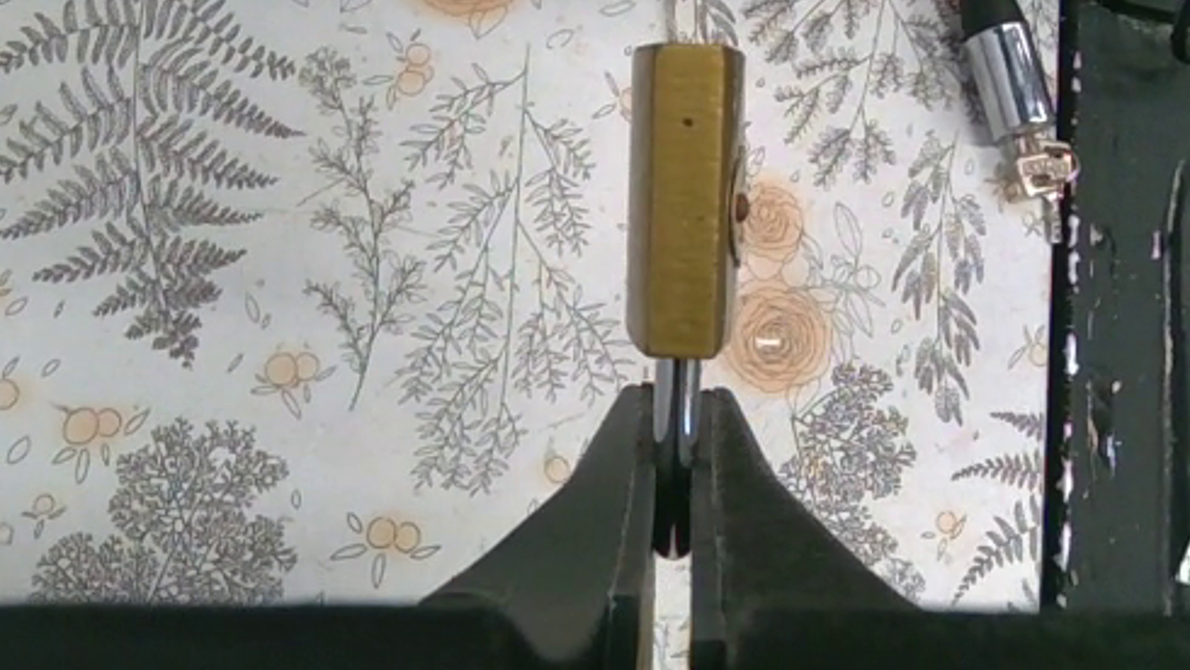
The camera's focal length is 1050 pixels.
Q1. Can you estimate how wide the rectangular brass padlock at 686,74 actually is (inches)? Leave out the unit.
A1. 0.4

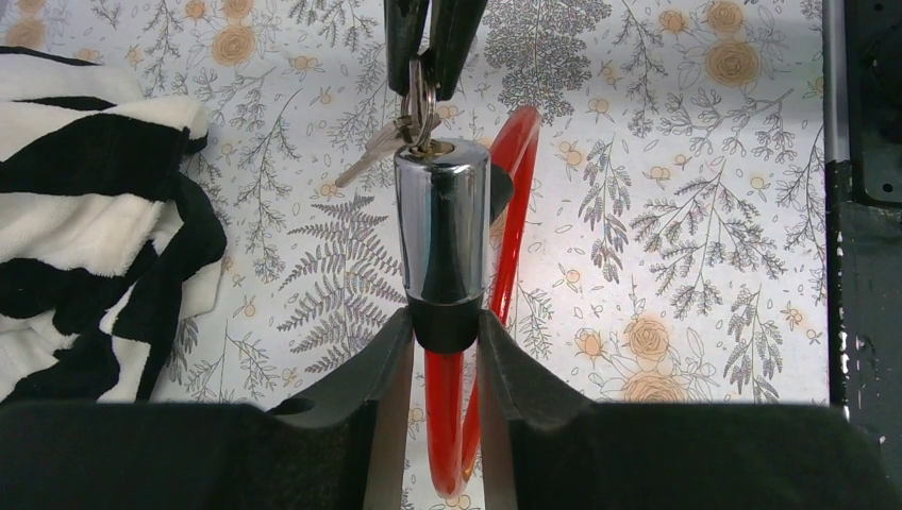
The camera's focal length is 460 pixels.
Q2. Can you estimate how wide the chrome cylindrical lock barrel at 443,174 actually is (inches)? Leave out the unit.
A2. 0.9

